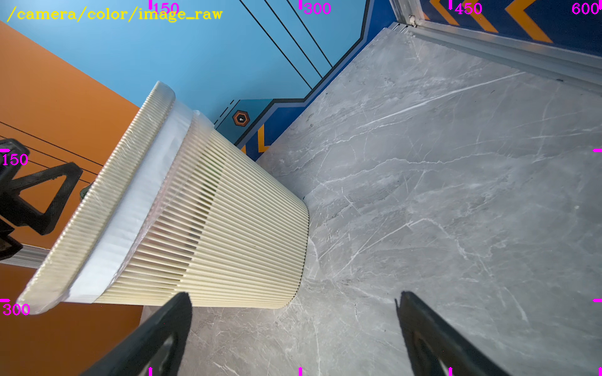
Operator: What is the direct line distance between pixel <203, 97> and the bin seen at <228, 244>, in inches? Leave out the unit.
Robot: 16.0
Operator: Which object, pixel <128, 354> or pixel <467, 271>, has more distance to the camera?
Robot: pixel <467, 271>
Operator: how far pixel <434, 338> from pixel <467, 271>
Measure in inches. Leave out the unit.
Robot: 8.4
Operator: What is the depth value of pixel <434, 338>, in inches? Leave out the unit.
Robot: 2.8
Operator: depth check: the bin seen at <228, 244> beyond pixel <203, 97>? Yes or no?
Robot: no
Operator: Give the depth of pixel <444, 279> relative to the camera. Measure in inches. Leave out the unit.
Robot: 9.3
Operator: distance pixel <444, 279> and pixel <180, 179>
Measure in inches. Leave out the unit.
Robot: 12.1
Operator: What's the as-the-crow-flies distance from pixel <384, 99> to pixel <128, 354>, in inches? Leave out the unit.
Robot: 18.1
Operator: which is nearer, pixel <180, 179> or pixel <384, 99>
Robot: pixel <180, 179>
